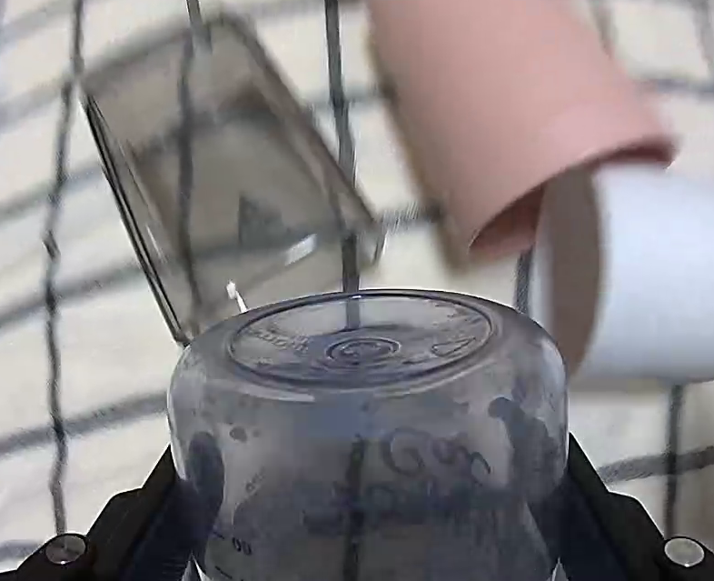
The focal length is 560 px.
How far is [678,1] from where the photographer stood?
20.3 centimetres

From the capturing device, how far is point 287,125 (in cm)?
20.4

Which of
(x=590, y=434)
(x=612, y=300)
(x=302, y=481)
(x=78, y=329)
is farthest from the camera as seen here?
(x=78, y=329)

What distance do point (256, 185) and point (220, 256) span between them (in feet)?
0.097

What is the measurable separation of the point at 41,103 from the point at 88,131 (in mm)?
36

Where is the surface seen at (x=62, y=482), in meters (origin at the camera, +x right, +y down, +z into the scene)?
(-0.119, 0.076, 0.191)

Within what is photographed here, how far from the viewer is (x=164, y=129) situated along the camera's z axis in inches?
8.19

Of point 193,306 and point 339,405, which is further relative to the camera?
point 193,306

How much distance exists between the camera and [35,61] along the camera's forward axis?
223mm

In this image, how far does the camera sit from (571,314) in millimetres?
148

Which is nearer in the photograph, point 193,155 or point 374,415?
point 374,415

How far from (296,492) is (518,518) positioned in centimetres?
3.4

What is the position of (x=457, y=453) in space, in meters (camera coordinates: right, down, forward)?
(0.014, 0.023, 0.074)

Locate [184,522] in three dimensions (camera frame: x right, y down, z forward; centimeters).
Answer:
(-3.2, 4.2, 9.3)

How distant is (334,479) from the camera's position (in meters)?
0.072

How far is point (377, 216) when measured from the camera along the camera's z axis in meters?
0.198

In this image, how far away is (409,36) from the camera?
0.510 ft

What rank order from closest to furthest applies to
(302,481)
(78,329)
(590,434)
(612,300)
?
(302,481), (612,300), (590,434), (78,329)

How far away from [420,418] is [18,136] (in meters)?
0.235

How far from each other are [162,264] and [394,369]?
0.143m

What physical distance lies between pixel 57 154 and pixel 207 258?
9.1 cm

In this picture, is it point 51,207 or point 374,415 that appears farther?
point 51,207

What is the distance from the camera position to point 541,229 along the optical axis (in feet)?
0.587
